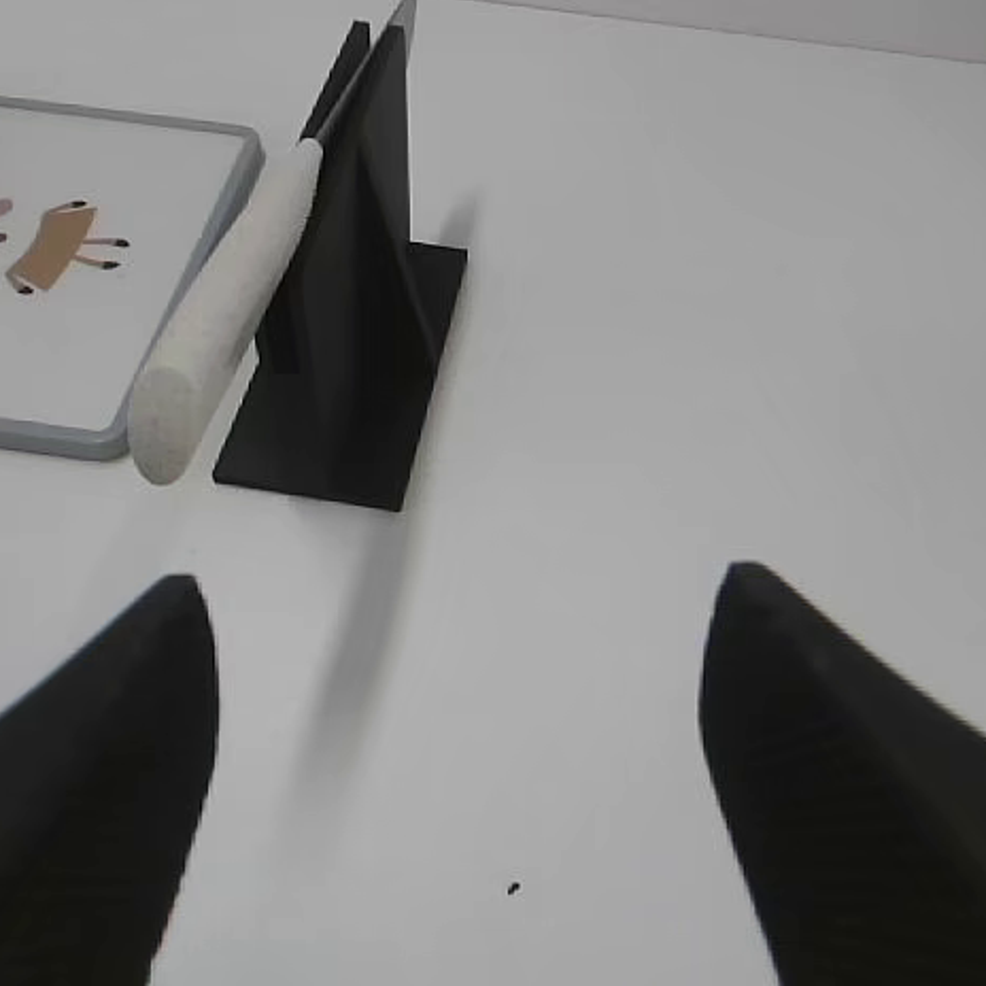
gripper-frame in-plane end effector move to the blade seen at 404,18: Left: 20 mm, up: 51 mm
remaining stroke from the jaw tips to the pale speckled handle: 146 mm
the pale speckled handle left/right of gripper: Left
